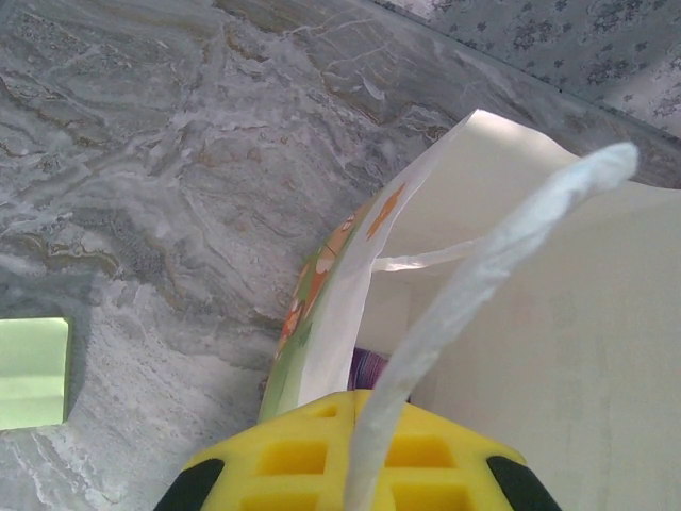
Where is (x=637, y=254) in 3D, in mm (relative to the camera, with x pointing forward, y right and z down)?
(189, 134, -1)

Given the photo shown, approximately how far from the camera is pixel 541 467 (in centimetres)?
21.1

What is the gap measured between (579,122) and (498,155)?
477mm

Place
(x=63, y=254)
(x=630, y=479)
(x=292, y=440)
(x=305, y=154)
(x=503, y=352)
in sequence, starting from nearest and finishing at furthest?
(x=292, y=440), (x=630, y=479), (x=503, y=352), (x=63, y=254), (x=305, y=154)

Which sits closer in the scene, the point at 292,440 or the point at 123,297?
the point at 292,440

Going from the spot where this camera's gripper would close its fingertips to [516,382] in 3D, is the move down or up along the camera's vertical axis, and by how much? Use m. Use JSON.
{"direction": "down", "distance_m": 0.041}

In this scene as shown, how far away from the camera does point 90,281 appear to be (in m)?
0.333

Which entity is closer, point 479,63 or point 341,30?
point 341,30

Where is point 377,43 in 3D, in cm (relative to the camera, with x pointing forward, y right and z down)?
(47.2, 3.6, -24.2)

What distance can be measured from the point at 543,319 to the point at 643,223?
0.241ft

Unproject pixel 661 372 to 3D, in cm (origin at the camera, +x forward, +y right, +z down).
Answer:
(17.5, 13.3, 4.9)

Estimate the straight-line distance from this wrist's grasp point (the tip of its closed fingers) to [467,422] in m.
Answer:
0.212

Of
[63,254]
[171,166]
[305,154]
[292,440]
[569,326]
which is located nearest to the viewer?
[292,440]

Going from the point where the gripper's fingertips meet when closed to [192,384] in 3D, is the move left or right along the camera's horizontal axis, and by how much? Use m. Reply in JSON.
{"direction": "left", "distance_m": 0.126}

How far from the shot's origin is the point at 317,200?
407 mm

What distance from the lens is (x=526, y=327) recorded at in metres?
0.247

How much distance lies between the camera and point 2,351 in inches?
11.62

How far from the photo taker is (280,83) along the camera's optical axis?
42.3 centimetres

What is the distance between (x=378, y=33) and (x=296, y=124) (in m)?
0.161

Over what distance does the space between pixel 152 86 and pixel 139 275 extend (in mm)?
177

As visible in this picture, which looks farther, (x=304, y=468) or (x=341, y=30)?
(x=341, y=30)

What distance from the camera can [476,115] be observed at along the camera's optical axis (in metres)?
0.142

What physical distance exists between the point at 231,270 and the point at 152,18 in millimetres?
258

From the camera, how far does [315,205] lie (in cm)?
40.5

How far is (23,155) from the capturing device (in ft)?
1.111

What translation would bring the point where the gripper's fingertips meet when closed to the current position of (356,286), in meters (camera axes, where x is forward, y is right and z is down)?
(0.030, 0.002, -0.026)

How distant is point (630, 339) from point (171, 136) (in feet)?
1.230
